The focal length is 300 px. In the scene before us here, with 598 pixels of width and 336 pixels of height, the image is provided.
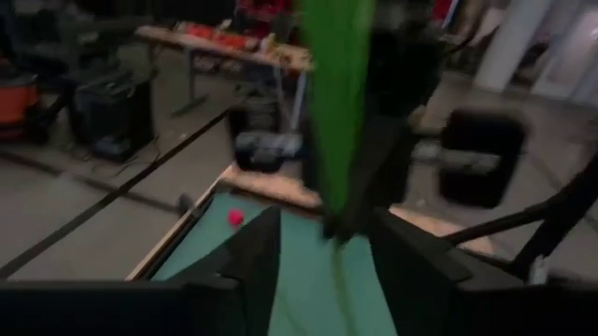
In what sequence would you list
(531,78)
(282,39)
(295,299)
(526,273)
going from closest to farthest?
1. (295,299)
2. (526,273)
3. (282,39)
4. (531,78)

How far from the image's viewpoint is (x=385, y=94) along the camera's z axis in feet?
0.640

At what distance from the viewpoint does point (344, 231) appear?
134 mm

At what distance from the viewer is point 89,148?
7.600ft

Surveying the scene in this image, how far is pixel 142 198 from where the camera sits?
1.998 metres

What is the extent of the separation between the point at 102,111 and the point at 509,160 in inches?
97.73

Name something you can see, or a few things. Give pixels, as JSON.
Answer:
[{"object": "stem", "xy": [338, 140]}]

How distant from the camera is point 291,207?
77.4cm

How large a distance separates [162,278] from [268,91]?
351.1 centimetres

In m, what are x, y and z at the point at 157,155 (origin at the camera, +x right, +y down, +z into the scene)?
(-1.168, -0.125, 2.455)

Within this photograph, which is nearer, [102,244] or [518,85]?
[102,244]

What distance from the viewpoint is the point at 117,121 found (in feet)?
7.056

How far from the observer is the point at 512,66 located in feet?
14.961

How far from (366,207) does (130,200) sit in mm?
2146

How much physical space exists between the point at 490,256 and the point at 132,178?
2.193m

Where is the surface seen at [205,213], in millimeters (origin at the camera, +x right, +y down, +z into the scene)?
(-226, 101, 713)

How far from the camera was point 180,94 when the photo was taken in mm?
3595

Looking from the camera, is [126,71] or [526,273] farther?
[126,71]
